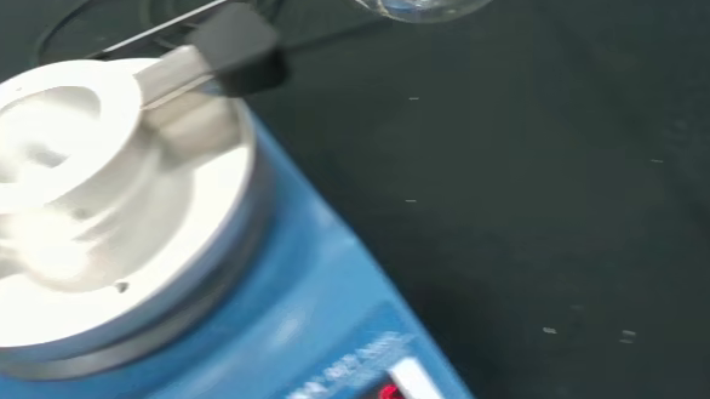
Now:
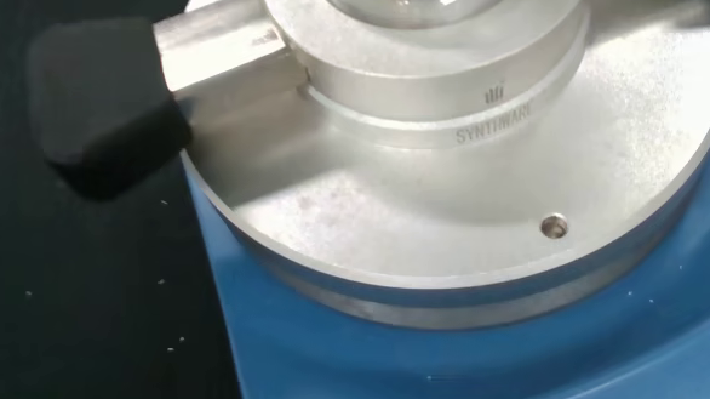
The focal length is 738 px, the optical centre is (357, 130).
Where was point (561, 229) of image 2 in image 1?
[127, 287]
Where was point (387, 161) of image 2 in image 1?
[32, 269]
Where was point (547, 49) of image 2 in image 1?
[110, 180]
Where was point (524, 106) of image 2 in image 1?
[111, 216]
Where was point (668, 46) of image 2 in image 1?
[212, 164]
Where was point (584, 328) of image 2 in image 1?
[180, 353]
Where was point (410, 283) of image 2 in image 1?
[34, 340]
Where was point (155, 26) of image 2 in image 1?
out of view
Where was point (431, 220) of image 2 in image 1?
[54, 299]
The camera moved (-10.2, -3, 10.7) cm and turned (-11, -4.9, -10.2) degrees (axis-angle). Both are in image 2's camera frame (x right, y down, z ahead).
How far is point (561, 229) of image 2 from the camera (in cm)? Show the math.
Same point in image 1: (127, 287)
Lens distortion: small
Corrected for the turn = (127, 287) rotated by (11, 4.9, 10.2) degrees = (187, 106)
Disparity in x = 187 - 561 = -374 px
Pixels from centre = 187 - 357 = -170 px
Depth = (focal length · move right - pixels from centre · move ahead) / disparity = (738 · (-10.2) - (-170) · 10.7) / (-374) = (-7527.6 - (-1819)) / (-374) = -5708.6 / (-374) = 15.3 cm
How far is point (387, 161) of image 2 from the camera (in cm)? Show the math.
Same point in image 1: (32, 269)
Lens distortion: small
Corrected for the turn = (32, 269) rotated by (11, 4.9, 10.2) degrees = (101, 73)
Disparity in x = 101 - 387 = -286 px
Pixels from centre = 101 - 357 = -256 px
Depth = (focal length · move right - pixels from centre · move ahead) / disparity = (738 · (-10.2) - (-256) · 10.7) / (-286) = (-7527.6 - (-2739.2)) / (-286) = -4788.4 / (-286) = 16.7 cm
